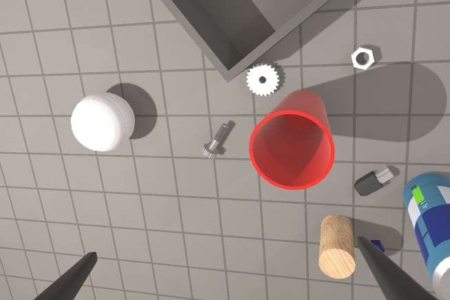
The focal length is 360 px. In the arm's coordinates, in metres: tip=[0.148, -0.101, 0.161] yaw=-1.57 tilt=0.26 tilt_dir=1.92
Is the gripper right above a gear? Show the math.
Gear: at (265, 73)
Spot straight below the gripper: (292, 99)
Offset right in the picture ≈ -0.030 m
Offset up in the picture ≈ 0.020 m
Picture right, in the arm's axes = (cos(yaw), sin(yaw)) = (cos(-1.57), sin(-1.57)) = (0.001, -1.000)
Picture up, in the arm's axes = (-sin(yaw), cos(yaw)) = (1.000, 0.001)
Move = offset right × picture right + offset up × picture up = -0.030 × (0.001, -1.000) + 0.020 × (1.000, 0.001) = (0.020, 0.030) m
New position = tip + move = (0.148, -0.101) + (0.020, 0.030) = (0.168, -0.071) m
Distance to move = √(0.020² + 0.030²) = 0.036 m
Lined up (within 0.02 m)? 0.036 ≥ 0.02, so no
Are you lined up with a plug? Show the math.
Plug: at (372, 181)
Spot straight below the gripper: (292, 99)
Offset right in the picture ≈ 0.080 m
Offset up in the picture ≈ -0.095 m
Picture right, in the arm's axes = (cos(yaw), sin(yaw)) = (cos(-1.57), sin(-1.57)) = (0.001, -1.000)
Picture up, in the arm's axes = (-sin(yaw), cos(yaw)) = (1.000, 0.001)
Move = offset right × picture right + offset up × picture up = 0.080 × (0.001, -1.000) + (-0.095) × (1.000, 0.001) = (-0.095, -0.080) m
New position = tip + move = (0.148, -0.101) + (-0.095, -0.080) = (0.053, -0.181) m
Distance to move = √((-0.095)² + (-0.080)²) = 0.124 m
Lined up (within 0.02 m)? 0.124 ≥ 0.02, so no
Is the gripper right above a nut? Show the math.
Nut: at (366, 64)
Spot straight below the gripper: (292, 99)
Offset right in the picture ≈ 0.069 m
Offset up in the picture ≈ 0.029 m
Picture right, in the arm's axes = (cos(yaw), sin(yaw)) = (cos(-1.57), sin(-1.57)) = (0.001, -1.000)
Picture up, in the arm's axes = (-sin(yaw), cos(yaw)) = (1.000, 0.001)
Move = offset right × picture right + offset up × picture up = 0.069 × (0.001, -1.000) + 0.029 × (1.000, 0.001) = (0.029, -0.069) m
New position = tip + move = (0.148, -0.101) + (0.029, -0.069) = (0.177, -0.170) m
Distance to move = √(0.029² + (-0.069)²) = 0.075 m
Lined up (within 0.02 m)? 0.075 ≥ 0.02, so no
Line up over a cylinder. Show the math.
Cylinder: at (336, 247)
Spot straight below the gripper: (292, 99)
Offset right in the picture ≈ 0.044 m
Offset up in the picture ≈ -0.145 m
Picture right, in the arm's axes = (cos(yaw), sin(yaw)) = (cos(-1.57), sin(-1.57)) = (0.001, -1.000)
Picture up, in the arm's axes = (-sin(yaw), cos(yaw)) = (1.000, 0.001)
Move = offset right × picture right + offset up × picture up = 0.044 × (0.001, -1.000) + (-0.145) × (1.000, 0.001) = (-0.145, -0.044) m
New position = tip + move = (0.148, -0.101) + (-0.145, -0.044) = (0.003, -0.145) m
Distance to move = √((-0.145)² + (-0.044)²) = 0.152 m
Lined up to begin with (within 0.02 m)? 0.152 ≥ 0.02, so no
